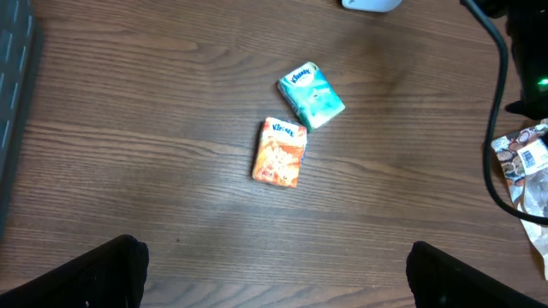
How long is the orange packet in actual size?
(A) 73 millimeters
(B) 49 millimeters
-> (A) 73 millimeters
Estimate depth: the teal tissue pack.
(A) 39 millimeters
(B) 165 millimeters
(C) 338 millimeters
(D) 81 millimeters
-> (C) 338 millimeters
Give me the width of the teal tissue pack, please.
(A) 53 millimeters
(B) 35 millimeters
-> (A) 53 millimeters
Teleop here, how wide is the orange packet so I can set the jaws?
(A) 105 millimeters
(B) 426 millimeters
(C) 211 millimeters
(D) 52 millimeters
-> (D) 52 millimeters
